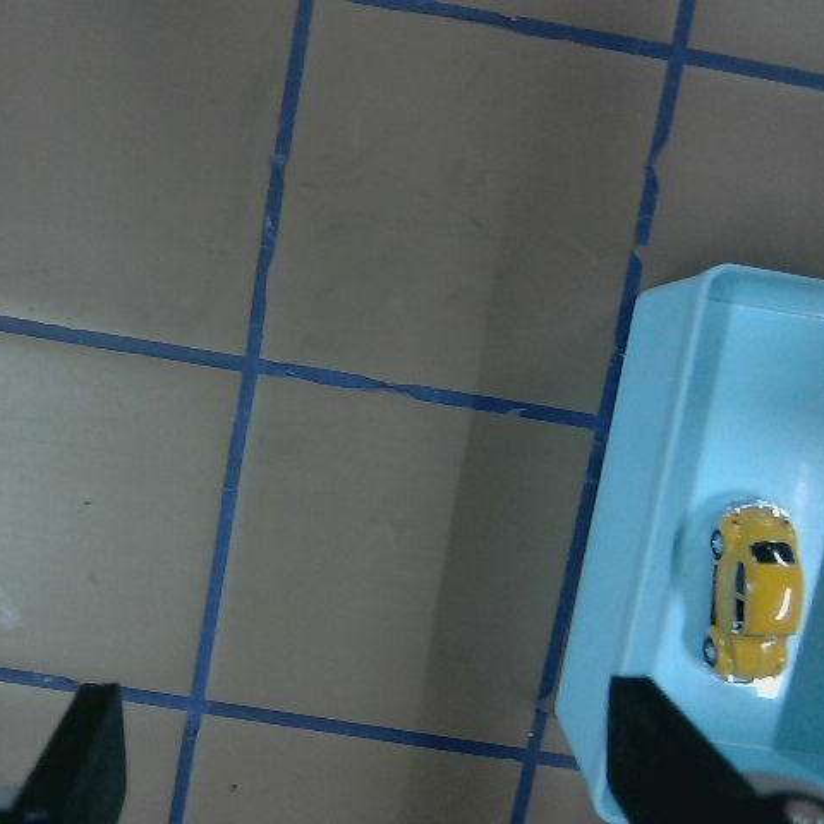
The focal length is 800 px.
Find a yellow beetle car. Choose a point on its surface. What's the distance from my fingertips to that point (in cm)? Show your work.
Where the fingertips would meet: at (359, 699), depth ≈ 16.0 cm
Yellow beetle car: at (756, 553), depth ≈ 50.5 cm
Ahead = object depth - fingertip depth = 50.5 - 16.0 = 34.5 cm
Right of the fingertips ≈ 27.7 cm
Down from the fingertips ≈ 3.2 cm
Distance = √(ahead² + right² + down²) = √(34.5² + 27.7² + 3.2²) = 44.4 cm
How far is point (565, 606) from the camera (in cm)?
54.6
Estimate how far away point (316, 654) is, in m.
0.550
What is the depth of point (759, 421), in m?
0.530
